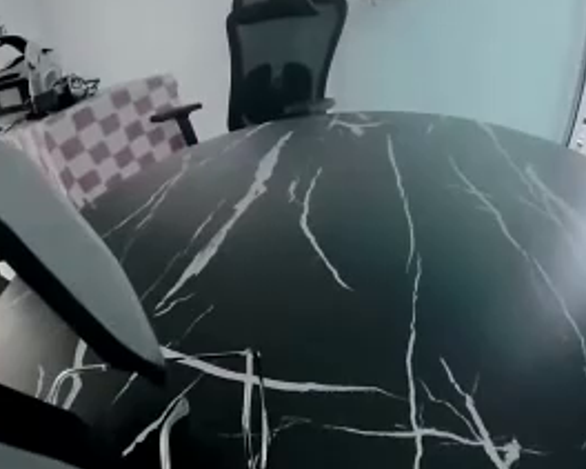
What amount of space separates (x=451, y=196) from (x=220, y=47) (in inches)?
72.70

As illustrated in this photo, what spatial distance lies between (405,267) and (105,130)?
133.0 cm

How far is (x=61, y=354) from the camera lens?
0.618ft

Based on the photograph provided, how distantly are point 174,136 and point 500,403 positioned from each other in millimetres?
1599

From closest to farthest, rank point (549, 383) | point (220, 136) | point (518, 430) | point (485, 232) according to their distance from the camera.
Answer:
point (518, 430), point (549, 383), point (485, 232), point (220, 136)

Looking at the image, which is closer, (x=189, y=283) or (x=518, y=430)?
(x=518, y=430)

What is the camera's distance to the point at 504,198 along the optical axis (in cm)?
32.4

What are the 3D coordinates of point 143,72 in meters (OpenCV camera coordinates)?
(-0.894, -1.073, 2.047)

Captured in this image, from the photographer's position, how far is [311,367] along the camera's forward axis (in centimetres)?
16.7

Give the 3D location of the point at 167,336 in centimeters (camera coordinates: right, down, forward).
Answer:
(-8.0, 6.1, 19.5)

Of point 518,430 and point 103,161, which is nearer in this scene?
point 518,430

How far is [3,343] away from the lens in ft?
0.67

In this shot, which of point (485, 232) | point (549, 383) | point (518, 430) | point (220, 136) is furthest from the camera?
point (220, 136)

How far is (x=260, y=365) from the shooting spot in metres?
0.17

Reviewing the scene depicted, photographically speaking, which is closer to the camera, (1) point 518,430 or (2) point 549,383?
(1) point 518,430

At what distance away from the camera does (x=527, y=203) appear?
317 mm

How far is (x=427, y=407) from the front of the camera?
142 mm

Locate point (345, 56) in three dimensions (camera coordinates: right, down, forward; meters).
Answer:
(0.244, -0.826, 1.587)

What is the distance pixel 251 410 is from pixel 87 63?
2.79 meters

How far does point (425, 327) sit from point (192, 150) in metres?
0.45

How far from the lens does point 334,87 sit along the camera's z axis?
1674 millimetres

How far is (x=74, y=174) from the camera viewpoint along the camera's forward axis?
1134 mm

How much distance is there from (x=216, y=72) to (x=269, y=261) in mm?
1922
